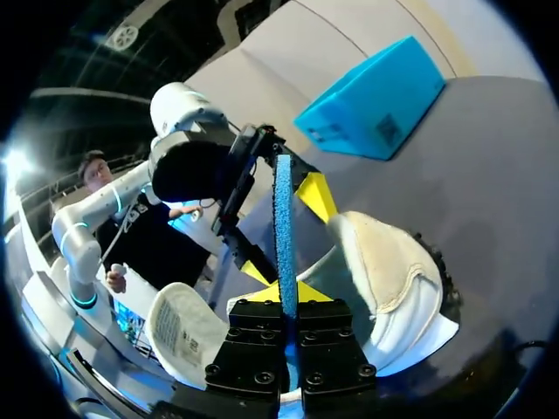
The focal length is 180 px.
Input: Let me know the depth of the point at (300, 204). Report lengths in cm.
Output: 45.5 centimetres.
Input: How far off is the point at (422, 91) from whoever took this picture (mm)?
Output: 230 millimetres.
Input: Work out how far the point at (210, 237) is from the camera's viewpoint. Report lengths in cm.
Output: 190.5 centimetres.
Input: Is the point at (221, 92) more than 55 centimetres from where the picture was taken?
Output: Yes.
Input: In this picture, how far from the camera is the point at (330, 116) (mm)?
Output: 302 millimetres.
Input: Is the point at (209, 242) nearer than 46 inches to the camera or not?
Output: No.
